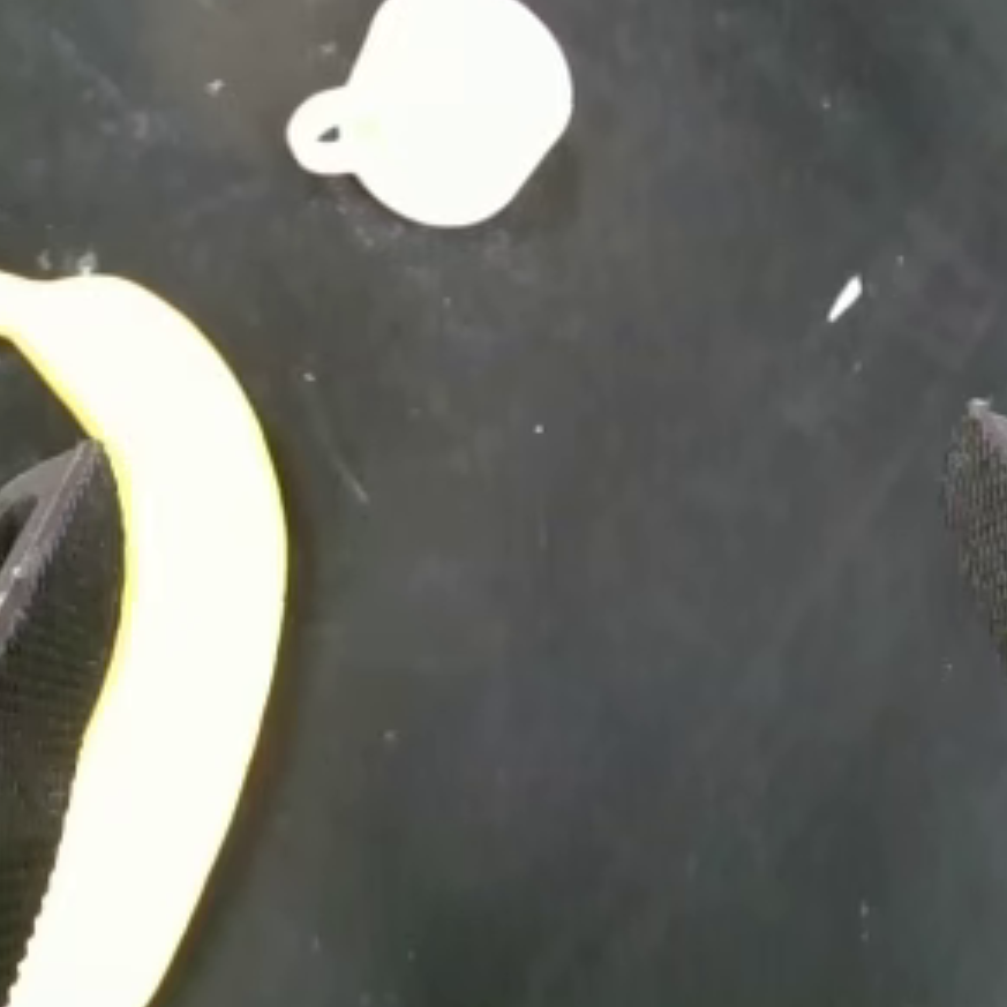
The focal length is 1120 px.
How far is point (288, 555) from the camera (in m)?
0.269
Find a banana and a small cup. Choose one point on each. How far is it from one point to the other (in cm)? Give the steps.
Banana: at (129, 365), depth ≈ 24.5 cm
Small cup: at (444, 119), depth ≈ 28.0 cm
Difference across the image ≈ 9.5 cm
Depth difference = 28.0 − 24.5 = 3.5 cm
Straight-line distance = √(difference across the image² + depth difference²) = √(9.5² + 3.5²) = 10.1 cm
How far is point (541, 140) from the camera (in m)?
0.291
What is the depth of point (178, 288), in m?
0.281
